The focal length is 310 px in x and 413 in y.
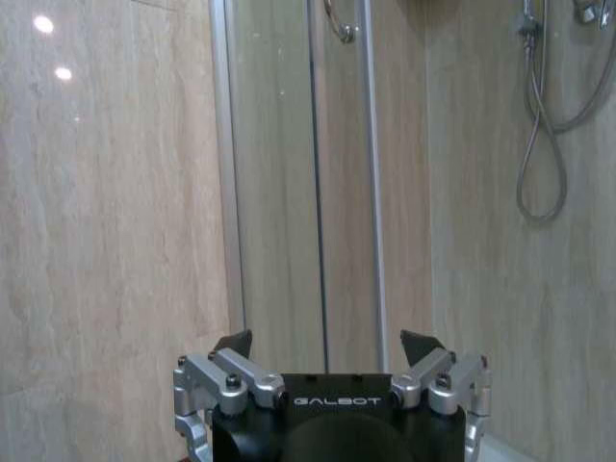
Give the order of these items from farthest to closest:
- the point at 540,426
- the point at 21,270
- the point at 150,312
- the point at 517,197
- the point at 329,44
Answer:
the point at 517,197 > the point at 540,426 > the point at 150,312 > the point at 21,270 > the point at 329,44

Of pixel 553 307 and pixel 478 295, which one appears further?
pixel 478 295

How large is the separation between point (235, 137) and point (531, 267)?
87.9 cm

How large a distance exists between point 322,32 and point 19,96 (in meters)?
0.583

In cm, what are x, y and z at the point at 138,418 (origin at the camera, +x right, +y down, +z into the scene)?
(-39.8, 31.2, 71.4)

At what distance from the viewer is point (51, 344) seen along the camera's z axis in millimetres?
625

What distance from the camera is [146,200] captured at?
0.709 m

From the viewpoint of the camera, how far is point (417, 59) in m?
1.141

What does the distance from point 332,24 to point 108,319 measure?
639mm

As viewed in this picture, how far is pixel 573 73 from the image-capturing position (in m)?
0.861

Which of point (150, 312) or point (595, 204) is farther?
point (595, 204)

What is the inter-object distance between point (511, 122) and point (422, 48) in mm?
400

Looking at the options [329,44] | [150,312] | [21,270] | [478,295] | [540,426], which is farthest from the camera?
[478,295]

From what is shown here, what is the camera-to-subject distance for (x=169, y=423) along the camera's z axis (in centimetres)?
74.9

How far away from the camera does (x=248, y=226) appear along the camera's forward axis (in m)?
0.774

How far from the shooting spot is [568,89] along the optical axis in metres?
0.880

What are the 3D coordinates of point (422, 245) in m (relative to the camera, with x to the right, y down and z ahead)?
(0.406, 0.023, 1.140)

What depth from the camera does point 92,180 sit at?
654 mm

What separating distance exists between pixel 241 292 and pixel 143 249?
23.7 cm

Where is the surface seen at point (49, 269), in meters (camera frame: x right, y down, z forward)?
(-0.523, 0.049, 0.620)

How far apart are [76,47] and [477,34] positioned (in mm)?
1124

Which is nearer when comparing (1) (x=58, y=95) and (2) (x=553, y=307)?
(1) (x=58, y=95)

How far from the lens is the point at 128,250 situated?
0.692 m
